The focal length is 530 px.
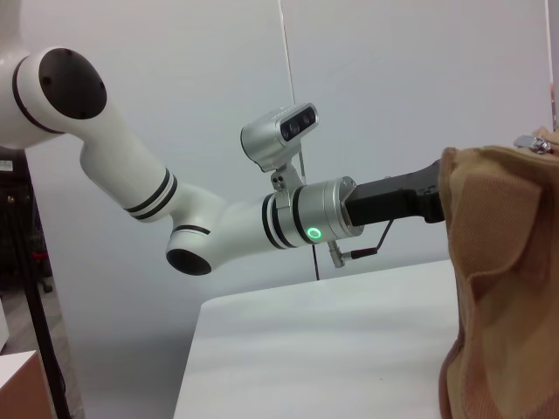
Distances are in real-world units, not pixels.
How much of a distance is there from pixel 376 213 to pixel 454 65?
420 millimetres

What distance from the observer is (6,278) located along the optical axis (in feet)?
11.53

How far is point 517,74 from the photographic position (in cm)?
83.5

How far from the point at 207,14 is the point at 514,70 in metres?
0.48

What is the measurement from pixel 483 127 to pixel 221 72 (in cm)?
42.0

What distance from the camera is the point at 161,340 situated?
86.7 centimetres

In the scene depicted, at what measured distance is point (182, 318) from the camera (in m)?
0.86

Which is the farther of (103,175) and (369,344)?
(369,344)

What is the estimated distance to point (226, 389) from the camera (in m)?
0.55

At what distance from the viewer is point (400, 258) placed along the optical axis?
87.8cm

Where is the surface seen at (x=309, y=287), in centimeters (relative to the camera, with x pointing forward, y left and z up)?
(82.8, -3.8, -12.0)

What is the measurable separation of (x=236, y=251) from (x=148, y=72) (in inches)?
13.94

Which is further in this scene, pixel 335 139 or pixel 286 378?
pixel 335 139

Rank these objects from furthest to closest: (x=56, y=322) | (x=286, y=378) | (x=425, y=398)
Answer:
(x=56, y=322) → (x=286, y=378) → (x=425, y=398)

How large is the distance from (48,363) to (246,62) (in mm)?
1265

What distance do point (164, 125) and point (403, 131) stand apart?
374 mm

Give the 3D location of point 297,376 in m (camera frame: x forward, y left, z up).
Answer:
(0.557, -0.013, -0.174)

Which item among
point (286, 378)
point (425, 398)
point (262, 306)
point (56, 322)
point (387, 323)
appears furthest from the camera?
point (56, 322)

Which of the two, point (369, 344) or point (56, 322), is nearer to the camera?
point (369, 344)

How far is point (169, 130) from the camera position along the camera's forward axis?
2.680ft

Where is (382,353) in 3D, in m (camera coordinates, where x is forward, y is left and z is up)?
(0.583, -0.106, -0.156)

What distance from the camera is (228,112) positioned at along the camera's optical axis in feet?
2.68

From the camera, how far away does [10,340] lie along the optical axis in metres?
2.66
